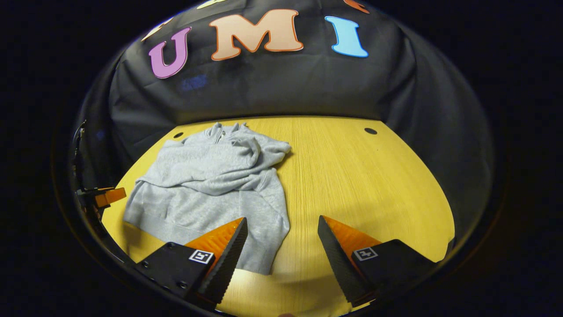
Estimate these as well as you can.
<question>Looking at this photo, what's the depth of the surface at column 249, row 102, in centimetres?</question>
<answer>I'd estimate 54.6 centimeters.</answer>
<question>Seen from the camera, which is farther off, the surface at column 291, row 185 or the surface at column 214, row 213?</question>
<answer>Probably the surface at column 291, row 185.</answer>
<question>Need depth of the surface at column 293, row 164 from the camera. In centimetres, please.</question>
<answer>The camera is 34.5 centimeters from the surface at column 293, row 164.</answer>
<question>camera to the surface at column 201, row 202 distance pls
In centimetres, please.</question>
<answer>The depth is 24.4 centimeters.</answer>
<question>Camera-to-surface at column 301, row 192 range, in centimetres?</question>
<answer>It's about 27.4 centimeters away.</answer>
